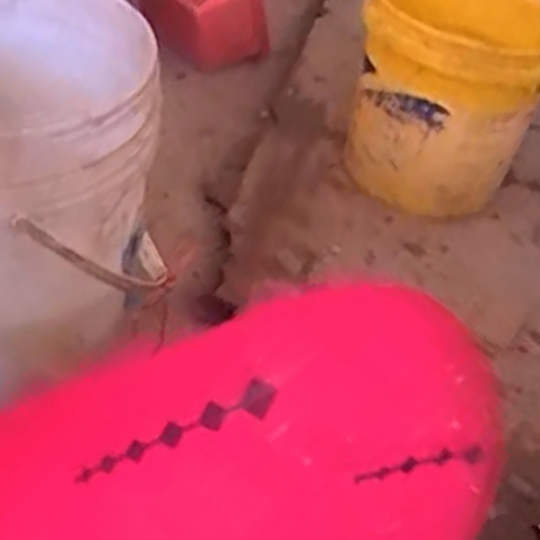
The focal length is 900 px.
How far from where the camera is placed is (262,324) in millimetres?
329

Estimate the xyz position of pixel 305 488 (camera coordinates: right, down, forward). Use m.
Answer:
(0.012, 0.075, 0.303)

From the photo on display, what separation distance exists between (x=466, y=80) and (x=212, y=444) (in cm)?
95.8

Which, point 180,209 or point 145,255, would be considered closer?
point 145,255

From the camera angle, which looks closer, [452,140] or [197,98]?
[452,140]

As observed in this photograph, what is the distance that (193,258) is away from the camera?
118.4 cm

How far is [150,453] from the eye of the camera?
0.988 feet

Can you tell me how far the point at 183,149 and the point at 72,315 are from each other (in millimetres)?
689

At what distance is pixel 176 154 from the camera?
54.96 inches

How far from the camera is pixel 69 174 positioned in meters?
0.68

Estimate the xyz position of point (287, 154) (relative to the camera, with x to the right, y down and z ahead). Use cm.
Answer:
(2.9, -19.5, 152.9)

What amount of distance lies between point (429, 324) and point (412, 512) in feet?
0.22

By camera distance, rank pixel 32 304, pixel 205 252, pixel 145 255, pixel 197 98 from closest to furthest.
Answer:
pixel 32 304, pixel 145 255, pixel 205 252, pixel 197 98

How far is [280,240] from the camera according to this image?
4.093ft

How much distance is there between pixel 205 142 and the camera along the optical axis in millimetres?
1477

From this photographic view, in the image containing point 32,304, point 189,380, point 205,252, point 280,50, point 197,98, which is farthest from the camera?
point 280,50

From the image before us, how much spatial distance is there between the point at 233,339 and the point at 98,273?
444 millimetres

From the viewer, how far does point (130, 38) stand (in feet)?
2.65

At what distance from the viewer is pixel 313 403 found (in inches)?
12.00

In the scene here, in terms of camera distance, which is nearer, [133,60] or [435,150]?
[133,60]

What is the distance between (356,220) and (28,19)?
0.57 m

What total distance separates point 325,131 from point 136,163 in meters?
0.86

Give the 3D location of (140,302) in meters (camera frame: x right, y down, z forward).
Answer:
(-0.128, 0.032, 0.884)
